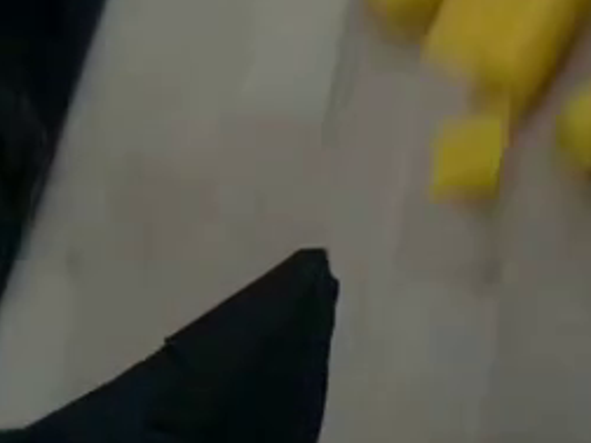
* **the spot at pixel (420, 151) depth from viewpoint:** 32.6 centimetres
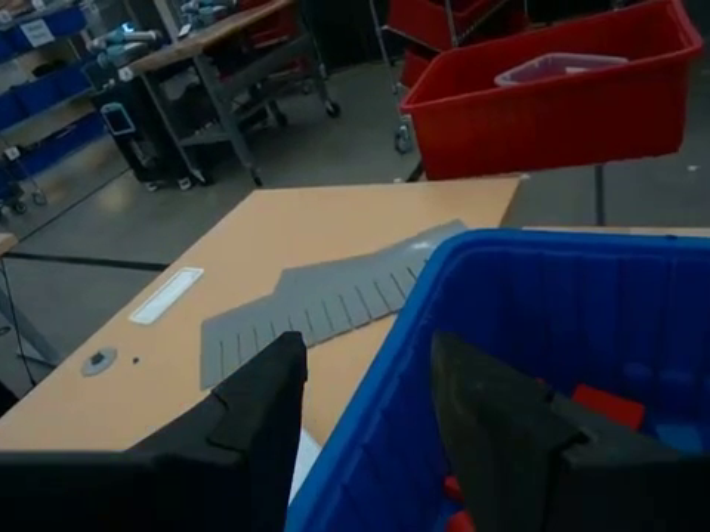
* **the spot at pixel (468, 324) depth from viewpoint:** 47.7 centimetres
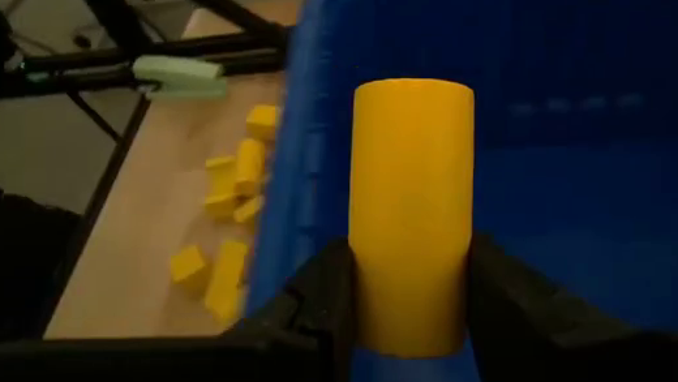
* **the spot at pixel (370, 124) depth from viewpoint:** 10.0 centimetres
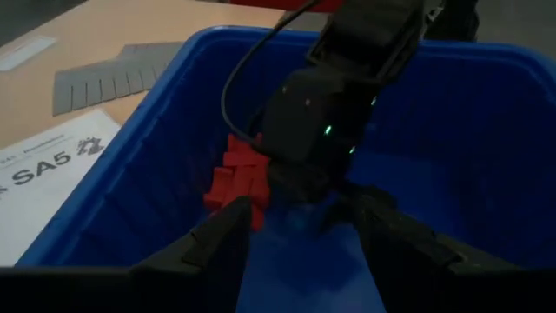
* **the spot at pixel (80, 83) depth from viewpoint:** 68.3 centimetres
